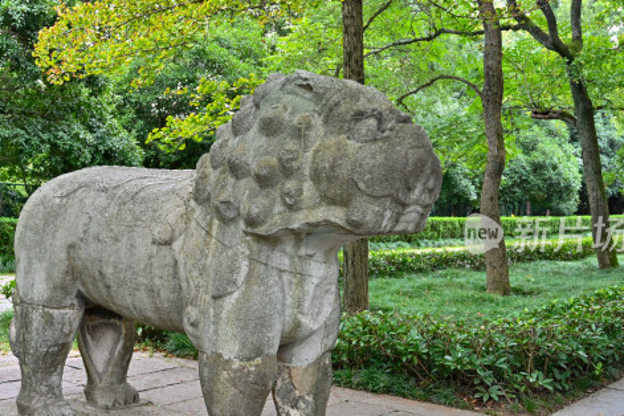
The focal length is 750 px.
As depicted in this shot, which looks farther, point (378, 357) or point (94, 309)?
point (378, 357)

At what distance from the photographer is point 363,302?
724 centimetres

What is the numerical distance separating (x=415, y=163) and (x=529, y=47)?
11055 millimetres

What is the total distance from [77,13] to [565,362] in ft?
15.5

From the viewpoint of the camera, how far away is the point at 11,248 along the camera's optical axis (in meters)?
13.8

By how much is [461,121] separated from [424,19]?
259 centimetres

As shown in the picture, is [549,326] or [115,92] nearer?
[549,326]

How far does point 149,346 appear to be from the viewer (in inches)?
255

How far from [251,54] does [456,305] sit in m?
10.2

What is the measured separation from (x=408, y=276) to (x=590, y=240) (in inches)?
306

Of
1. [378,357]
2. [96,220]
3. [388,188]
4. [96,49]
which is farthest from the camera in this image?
[96,49]

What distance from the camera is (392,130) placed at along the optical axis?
9.45 feet

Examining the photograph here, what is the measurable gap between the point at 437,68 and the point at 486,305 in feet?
16.6

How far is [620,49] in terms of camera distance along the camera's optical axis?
477 inches

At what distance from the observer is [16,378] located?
203 inches

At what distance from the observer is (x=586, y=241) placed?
18.3 metres

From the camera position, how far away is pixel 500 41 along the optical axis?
9.31m

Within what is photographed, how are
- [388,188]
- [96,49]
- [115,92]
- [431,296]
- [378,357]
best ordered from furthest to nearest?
[115,92] > [431,296] > [96,49] > [378,357] > [388,188]

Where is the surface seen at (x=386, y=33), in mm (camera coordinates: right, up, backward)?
(1034, 2474, -10904)

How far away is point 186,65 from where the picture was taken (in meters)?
16.4

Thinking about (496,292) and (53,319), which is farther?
(496,292)

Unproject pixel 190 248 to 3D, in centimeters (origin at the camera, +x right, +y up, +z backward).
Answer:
(-53, -18, -321)

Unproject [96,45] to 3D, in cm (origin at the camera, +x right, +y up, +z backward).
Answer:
(-188, 142, -640)
